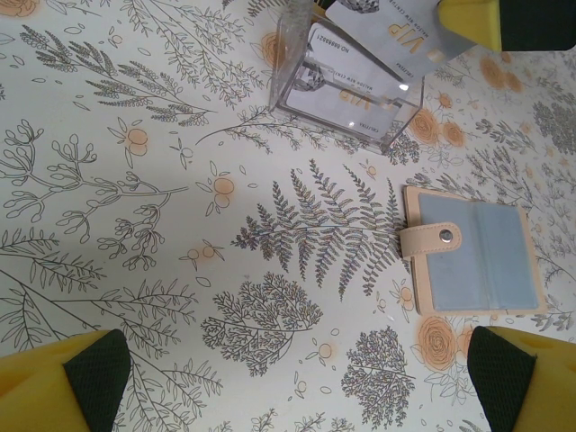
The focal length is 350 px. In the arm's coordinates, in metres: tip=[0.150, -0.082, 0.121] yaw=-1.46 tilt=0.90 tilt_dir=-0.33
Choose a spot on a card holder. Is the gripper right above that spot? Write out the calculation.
Card holder: at (472, 261)
Going straight down, the gripper lands at: (199, 343)
Offset right in the picture ≈ 0.216 m
Offset up in the picture ≈ 0.058 m
Picture right, in the arm's axes = (cos(yaw), sin(yaw)) = (cos(-1.46), sin(-1.46)) = (0.111, -0.994)
Picture up, in the arm's axes = (-sin(yaw), cos(yaw)) = (0.994, 0.111)
Move = offset right · picture right + offset up · picture up = 0.216 · (0.111, -0.994) + 0.058 · (0.994, 0.111) = (0.082, -0.208) m
Target = tip + move = (0.150, -0.082) + (0.082, -0.208) = (0.232, -0.290) m
Distance to move = √(0.082² + (-0.208)²) = 0.224 m
Lined up (within 0.02 m)? 0.224 ≥ 0.02, so no
